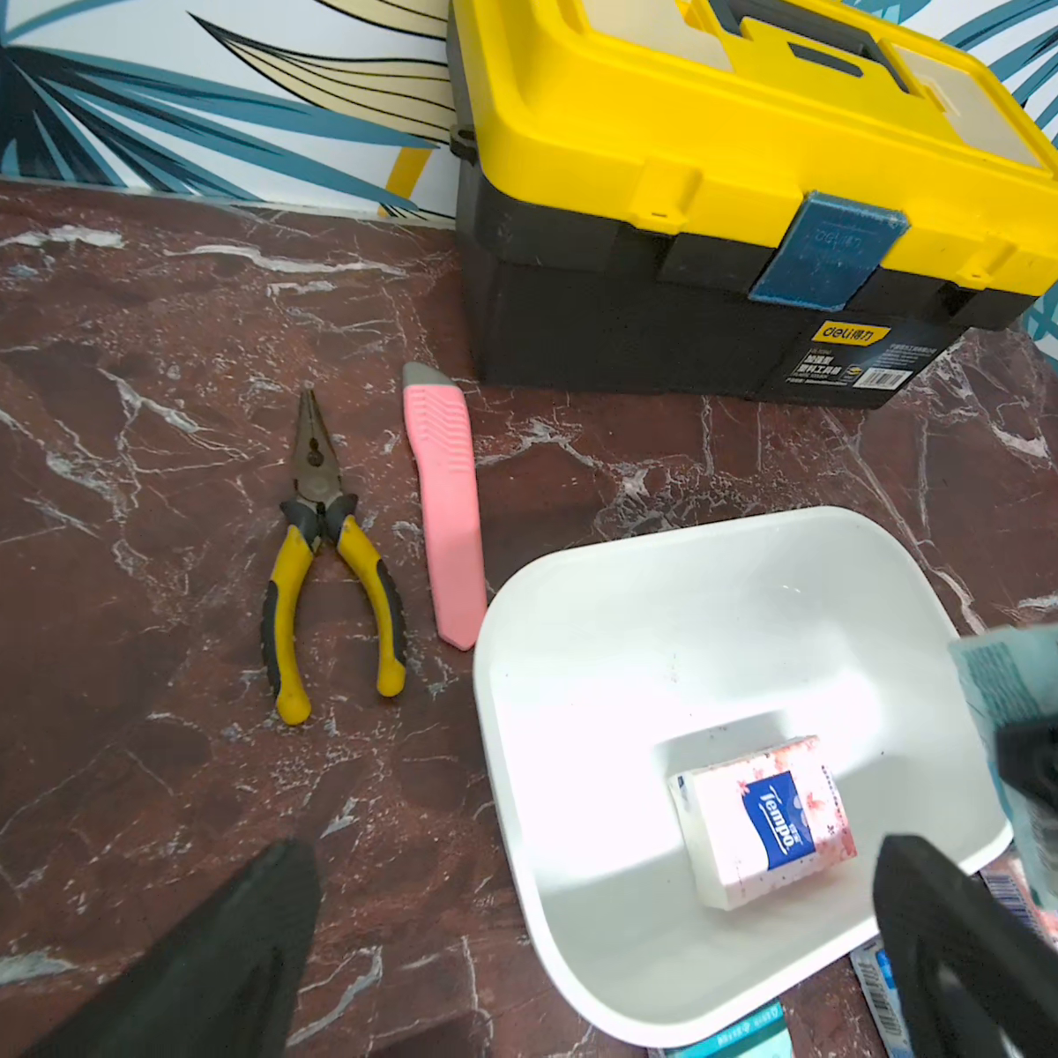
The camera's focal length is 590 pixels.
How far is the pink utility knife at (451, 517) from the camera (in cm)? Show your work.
Actual span ~ 15.4 cm
Edges: (429, 367), (470, 648)
Apparent span = sqrt((470 - 429)**2 + (648 - 367)**2) = 284 px
Distance from the camera = focal length * actual span / apparent span = 590 * 15.4 / 284 = 32.0 cm
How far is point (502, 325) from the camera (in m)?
0.319
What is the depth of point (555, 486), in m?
0.349
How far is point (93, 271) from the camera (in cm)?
31.7
